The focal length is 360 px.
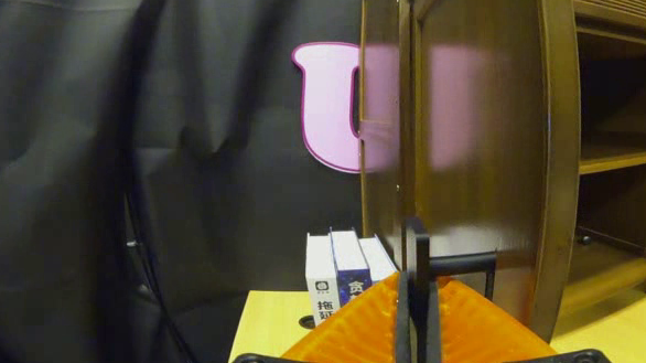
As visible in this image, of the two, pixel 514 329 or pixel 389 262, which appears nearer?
pixel 514 329

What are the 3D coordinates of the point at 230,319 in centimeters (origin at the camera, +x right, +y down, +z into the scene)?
(-20.2, 32.5, 66.3)

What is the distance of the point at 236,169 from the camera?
2.190 feet

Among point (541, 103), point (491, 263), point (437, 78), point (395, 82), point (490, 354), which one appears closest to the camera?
point (490, 354)

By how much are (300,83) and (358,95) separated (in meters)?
0.121

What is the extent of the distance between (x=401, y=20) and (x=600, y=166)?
0.363 metres

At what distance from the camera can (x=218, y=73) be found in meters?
0.603

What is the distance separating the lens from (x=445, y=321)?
107mm

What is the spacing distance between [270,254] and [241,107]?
0.337 meters

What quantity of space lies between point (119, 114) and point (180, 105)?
0.412 feet

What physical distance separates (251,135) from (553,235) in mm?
608

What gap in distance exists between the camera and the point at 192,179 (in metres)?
0.607

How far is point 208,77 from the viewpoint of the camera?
59.3 centimetres

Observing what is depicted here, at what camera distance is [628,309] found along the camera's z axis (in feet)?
1.496

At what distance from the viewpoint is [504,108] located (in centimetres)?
14.4

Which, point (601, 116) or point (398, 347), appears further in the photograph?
point (601, 116)

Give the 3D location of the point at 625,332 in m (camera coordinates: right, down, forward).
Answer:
(0.482, 0.352, 0.399)

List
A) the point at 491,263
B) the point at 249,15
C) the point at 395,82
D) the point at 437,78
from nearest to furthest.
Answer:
1. the point at 491,263
2. the point at 437,78
3. the point at 395,82
4. the point at 249,15

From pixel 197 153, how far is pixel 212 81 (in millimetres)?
149

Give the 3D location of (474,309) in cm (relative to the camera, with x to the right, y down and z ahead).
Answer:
(5.0, 5.5, 11.1)

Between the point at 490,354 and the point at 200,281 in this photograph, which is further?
the point at 200,281

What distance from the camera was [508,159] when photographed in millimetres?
143

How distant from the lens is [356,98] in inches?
27.03
